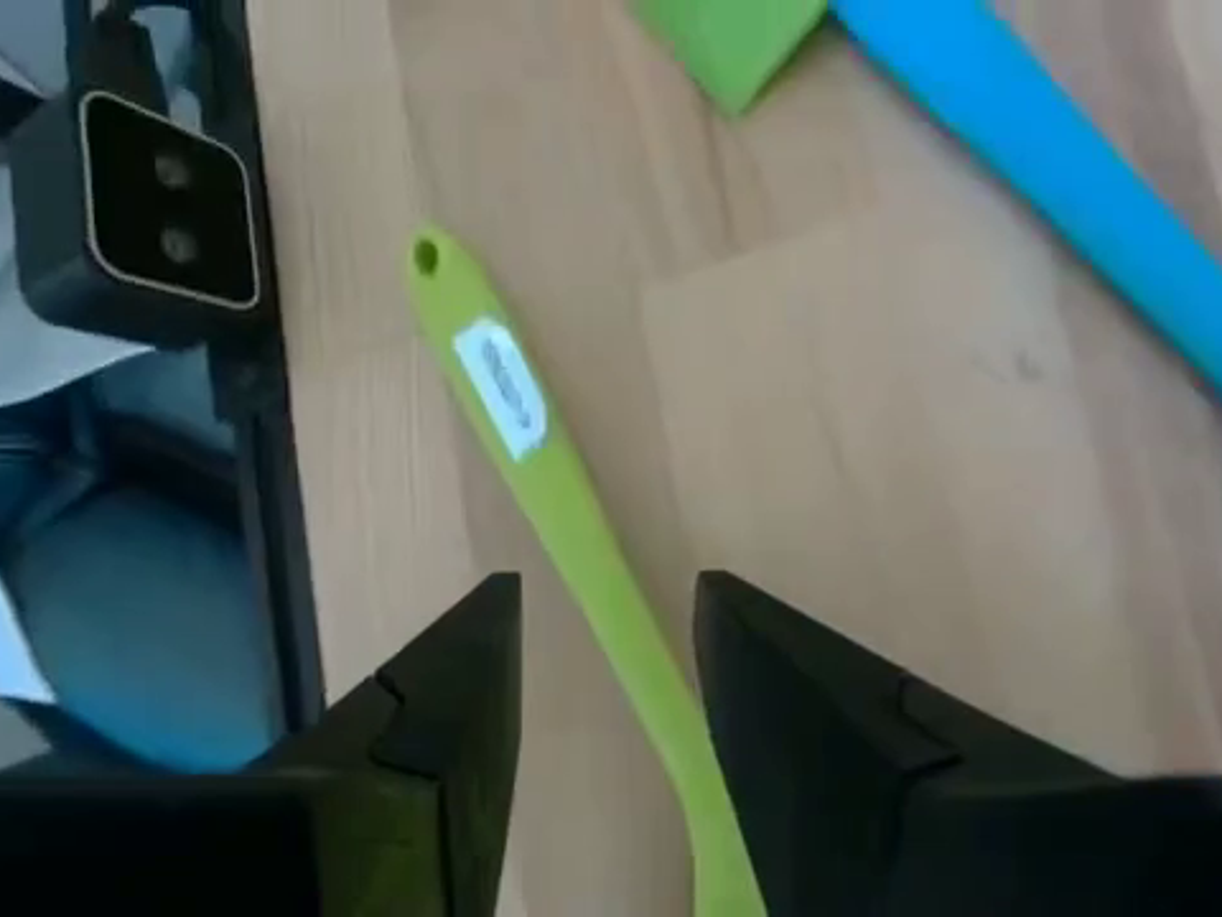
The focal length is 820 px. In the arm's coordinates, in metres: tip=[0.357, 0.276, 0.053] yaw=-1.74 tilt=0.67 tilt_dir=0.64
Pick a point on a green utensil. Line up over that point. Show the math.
Green utensil: pixel (484, 365)
Going straight down, the gripper lands at: (712, 581)
Error right in the picture: about -0.042 m
Error up in the picture: about 0.043 m
Picture right, in the arm's axes = (cos(yaw), sin(yaw)) = (cos(-1.74), sin(-1.74)) = (-0.168, -0.986)
Picture up, in the arm's axes = (-sin(yaw), cos(yaw)) = (0.986, -0.168)
Move = error right * picture right + error up * picture up = -0.042 * (-0.168, -0.986) + 0.043 * (0.986, -0.168) = (0.049, 0.034) m
New position = tip + move = (0.357, 0.276) + (0.049, 0.034) = (0.406, 0.310) m
Distance to move = sqrt(0.049^2 + 0.034^2) = 0.060 m
Already lined up (within 0.02 m)? 0.060 >= 0.02, so no
